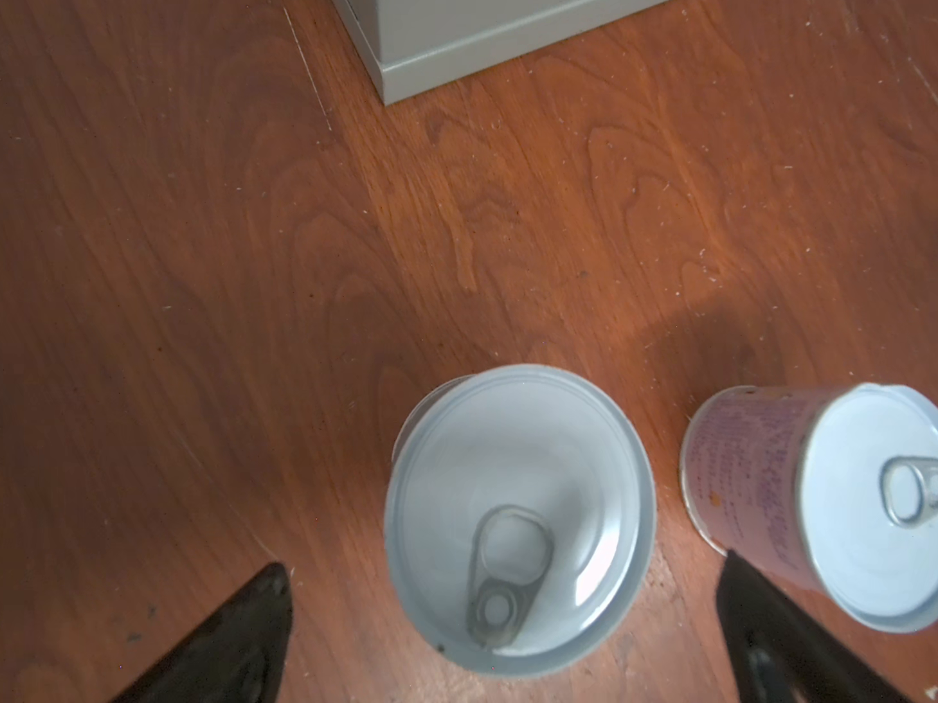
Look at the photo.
> Along the approach axis, how far is the pull-tab lid seen at (888, 487) ahead of the jaws in inches?
1.8 inches along the approach axis.
> Along the approach axis, how far is the pink-labelled can seen at (828, 484) ahead of the jaws in inches?
1.6 inches along the approach axis.
> Tell me whether the pull-tab lid seen at (888, 487) is left or right of the end effector.
I'd say right.
> Checking alignment with the pink-labelled can seen at (828, 484): does the arm go left or right?
Should be right.
